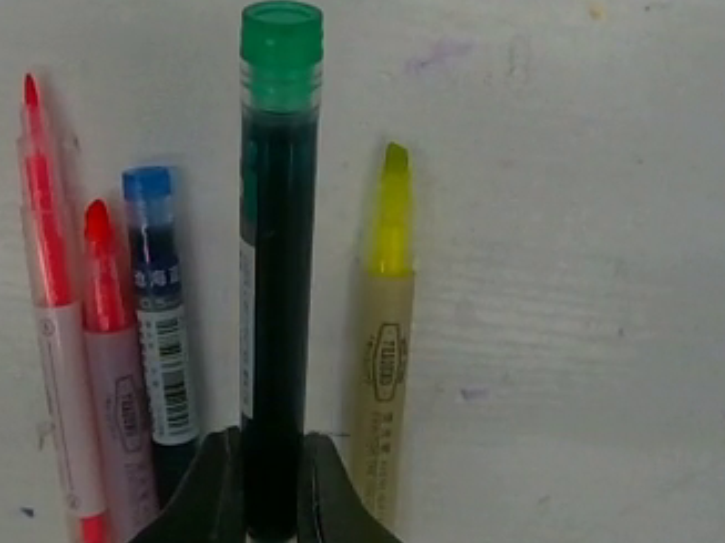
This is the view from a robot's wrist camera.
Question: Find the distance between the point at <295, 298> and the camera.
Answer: About 12.0 cm from the camera.

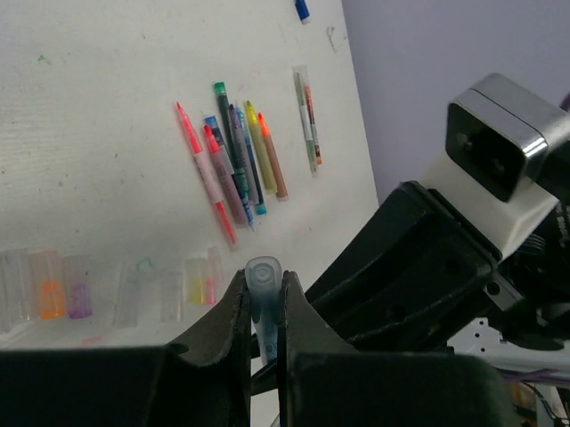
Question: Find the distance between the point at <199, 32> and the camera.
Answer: About 32.6 cm from the camera.

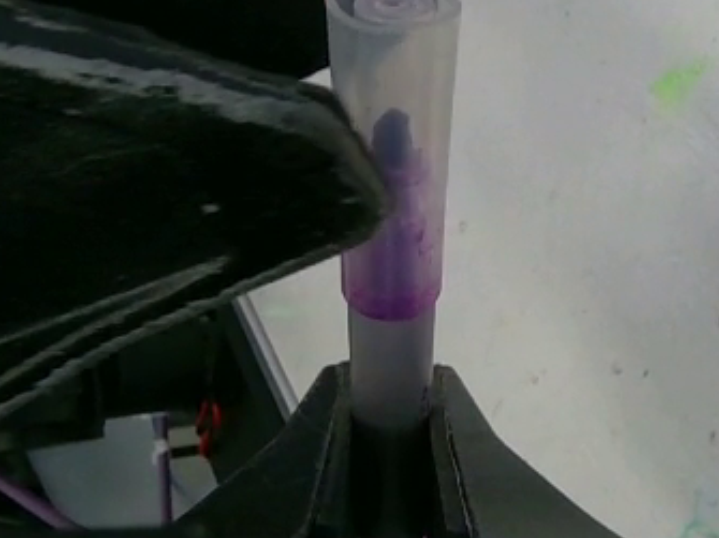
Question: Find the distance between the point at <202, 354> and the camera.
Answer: About 46.8 cm from the camera.

